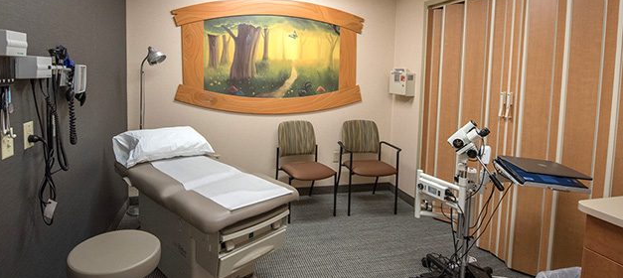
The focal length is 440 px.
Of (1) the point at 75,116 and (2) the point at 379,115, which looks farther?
(2) the point at 379,115

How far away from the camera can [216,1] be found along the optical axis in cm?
415

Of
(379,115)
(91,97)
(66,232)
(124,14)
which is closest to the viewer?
(66,232)

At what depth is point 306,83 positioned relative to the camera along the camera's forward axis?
4.50m

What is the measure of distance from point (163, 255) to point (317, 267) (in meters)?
1.03

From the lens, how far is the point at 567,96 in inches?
105

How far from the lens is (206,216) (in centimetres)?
205

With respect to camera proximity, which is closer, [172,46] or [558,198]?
[558,198]

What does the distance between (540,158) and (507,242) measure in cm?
67

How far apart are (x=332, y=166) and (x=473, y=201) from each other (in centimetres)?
229

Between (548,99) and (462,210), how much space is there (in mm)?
983

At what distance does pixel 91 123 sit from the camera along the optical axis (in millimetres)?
2913

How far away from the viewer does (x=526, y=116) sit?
9.70ft

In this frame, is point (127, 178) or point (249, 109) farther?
point (249, 109)

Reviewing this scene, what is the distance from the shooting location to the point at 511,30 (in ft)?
10.2

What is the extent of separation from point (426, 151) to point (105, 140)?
2.82 metres

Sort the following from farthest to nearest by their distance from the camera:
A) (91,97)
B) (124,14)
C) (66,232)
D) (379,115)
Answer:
(379,115)
(124,14)
(91,97)
(66,232)

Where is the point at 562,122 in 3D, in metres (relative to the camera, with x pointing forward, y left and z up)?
(2.69, -1.56, 0.10)

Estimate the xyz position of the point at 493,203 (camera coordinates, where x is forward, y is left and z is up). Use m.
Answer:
(3.30, -1.39, -0.49)

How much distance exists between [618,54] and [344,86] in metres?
2.62

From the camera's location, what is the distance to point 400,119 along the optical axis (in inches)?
182

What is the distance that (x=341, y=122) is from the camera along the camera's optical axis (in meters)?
4.67

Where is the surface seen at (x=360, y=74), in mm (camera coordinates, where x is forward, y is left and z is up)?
(4674, -522, 687)
